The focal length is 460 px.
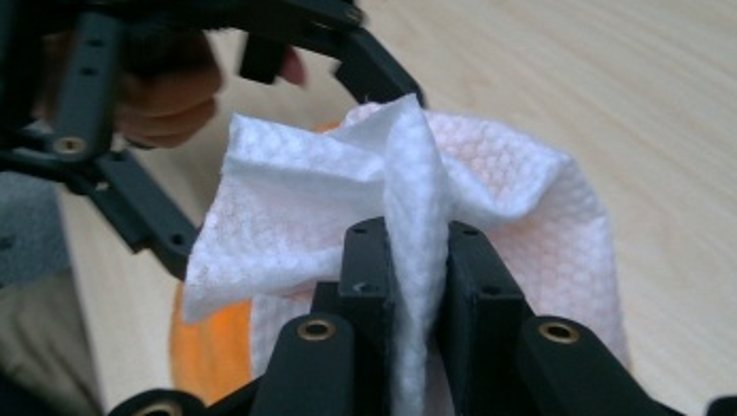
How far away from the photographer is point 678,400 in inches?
6.59

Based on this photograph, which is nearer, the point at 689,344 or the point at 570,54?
the point at 689,344

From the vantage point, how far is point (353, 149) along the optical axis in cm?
10.1

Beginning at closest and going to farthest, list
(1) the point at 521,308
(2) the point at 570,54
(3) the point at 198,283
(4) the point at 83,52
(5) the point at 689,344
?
(1) the point at 521,308
(3) the point at 198,283
(4) the point at 83,52
(5) the point at 689,344
(2) the point at 570,54

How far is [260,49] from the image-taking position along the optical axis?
0.180 meters

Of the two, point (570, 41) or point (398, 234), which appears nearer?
point (398, 234)

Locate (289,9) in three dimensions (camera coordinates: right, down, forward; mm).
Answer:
(-28, -71, 167)

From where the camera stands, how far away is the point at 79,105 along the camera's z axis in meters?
0.127

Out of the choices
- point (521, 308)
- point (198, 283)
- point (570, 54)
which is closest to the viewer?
point (521, 308)

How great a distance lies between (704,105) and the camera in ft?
0.843

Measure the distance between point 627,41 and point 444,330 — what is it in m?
0.293

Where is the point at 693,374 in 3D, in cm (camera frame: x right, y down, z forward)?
(12.3, 6.3, 17.2)

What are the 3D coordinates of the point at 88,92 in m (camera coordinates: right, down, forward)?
(-0.079, -0.032, 0.129)

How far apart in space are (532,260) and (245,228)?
6.9cm

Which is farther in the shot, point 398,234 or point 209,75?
point 209,75

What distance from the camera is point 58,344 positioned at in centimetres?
30.9

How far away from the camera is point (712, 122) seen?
0.248m

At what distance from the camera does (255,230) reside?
10.3 centimetres

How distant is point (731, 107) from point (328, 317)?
0.285 meters

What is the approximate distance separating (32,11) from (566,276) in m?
0.171

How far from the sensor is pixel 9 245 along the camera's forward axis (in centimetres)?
113.4

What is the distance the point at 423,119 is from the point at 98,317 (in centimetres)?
19.9
